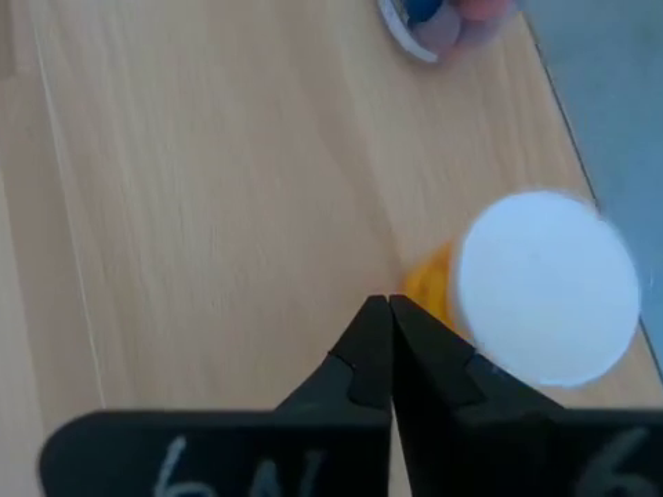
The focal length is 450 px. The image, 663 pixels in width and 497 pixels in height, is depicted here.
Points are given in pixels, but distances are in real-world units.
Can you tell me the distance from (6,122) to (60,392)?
0.397 ft

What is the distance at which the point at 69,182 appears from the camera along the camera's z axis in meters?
0.15

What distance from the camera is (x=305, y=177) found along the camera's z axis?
0.16 m

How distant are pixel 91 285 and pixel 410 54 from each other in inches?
5.71

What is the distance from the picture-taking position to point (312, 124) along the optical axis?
16.6 cm

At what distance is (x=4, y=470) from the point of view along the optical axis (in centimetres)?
17.4

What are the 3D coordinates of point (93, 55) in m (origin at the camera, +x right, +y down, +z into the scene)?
(-0.087, -0.070, 0.163)

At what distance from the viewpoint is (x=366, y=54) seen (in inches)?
6.86

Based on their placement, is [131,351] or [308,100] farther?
[308,100]

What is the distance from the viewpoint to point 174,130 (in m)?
0.16

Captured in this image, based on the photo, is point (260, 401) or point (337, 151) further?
point (337, 151)

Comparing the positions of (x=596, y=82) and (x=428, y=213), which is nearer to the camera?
(x=428, y=213)

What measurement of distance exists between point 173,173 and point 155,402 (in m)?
0.08

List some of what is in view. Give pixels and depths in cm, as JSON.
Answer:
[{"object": "white cap", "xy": [547, 289], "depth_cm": 11.2}]

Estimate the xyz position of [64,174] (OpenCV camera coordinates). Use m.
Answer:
(-0.092, -0.025, 0.154)

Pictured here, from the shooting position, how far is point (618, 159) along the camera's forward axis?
1.12 meters

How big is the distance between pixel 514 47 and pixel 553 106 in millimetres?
30

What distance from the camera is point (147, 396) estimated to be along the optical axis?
142 mm
